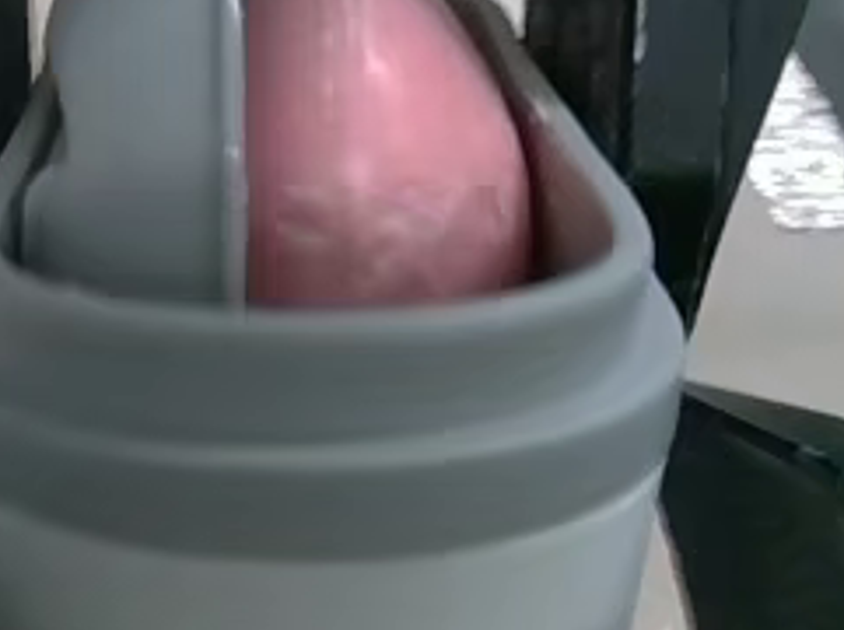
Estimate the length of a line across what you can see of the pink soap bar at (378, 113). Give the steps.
True span ~ 1.5 cm
Edge pixels: (245, 117), (504, 110)
Span in the image = sqrt((504 - 245)**2 + (117 - 110)**2) = 259 px
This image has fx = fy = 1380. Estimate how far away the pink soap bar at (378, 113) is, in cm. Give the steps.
Distance from the camera = focal length * true span / span in the image = 1380 * 1.5 / 259 = 8.0 cm
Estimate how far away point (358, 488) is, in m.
0.07
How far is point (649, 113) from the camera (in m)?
0.08
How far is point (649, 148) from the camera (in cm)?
8.4
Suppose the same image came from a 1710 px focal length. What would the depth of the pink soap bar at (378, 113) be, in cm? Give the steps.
Distance from the camera = focal length * true span / span in the image = 1710 * 1.5 / 259 = 9.9 cm
